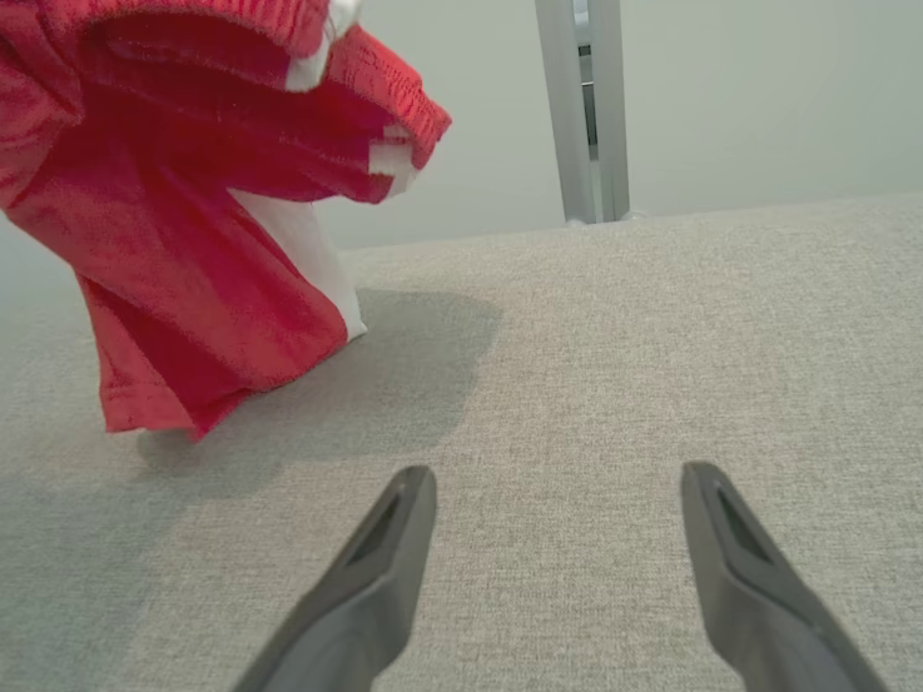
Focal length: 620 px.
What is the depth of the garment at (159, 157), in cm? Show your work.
Physical span ~ 13.9 cm
Edge pixels: (23, 228), (379, 44)
Span in the image = sqrt((379 - 23)**2 + (228 - 44)**2) = 401 px
Depth = focal length * physical span / span in the image = 620 * 13.9 / 401 = 21.5 cm
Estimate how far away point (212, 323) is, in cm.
25.8
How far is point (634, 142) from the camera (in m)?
0.67
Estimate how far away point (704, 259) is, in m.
0.34
